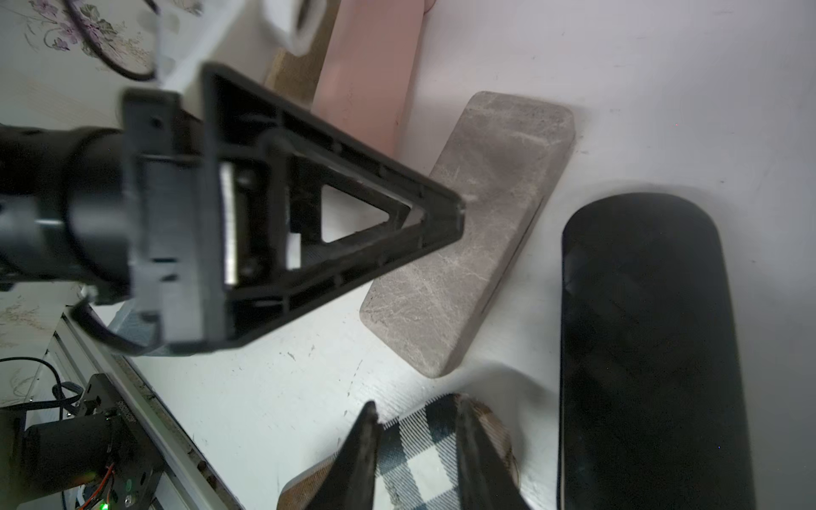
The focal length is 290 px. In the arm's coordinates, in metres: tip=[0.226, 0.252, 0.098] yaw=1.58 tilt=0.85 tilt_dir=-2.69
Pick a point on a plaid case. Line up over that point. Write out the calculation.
Plaid case: at (424, 445)
Where the gripper would land: (474, 383)
Error right in the image: about -0.016 m
Error up in the image: about -0.024 m
Image right, in the arm's axes = (cos(yaw), sin(yaw)) = (cos(1.58), sin(1.58)) = (-0.009, 1.000)
Image up, in the arm's axes = (-sin(yaw), cos(yaw)) = (-1.000, -0.009)
Move = error right * image right + error up * image up = -0.016 * (-0.009, 1.000) + (-0.024) * (-1.000, -0.009) = (0.024, -0.016) m
New position = tip + move = (0.226, 0.252) + (0.024, -0.016) = (0.250, 0.236) m
Distance to move = sqrt(0.024^2 + (-0.016)^2) = 0.029 m
Lined up to begin with (within 0.02 m)? 0.029 >= 0.02, so no
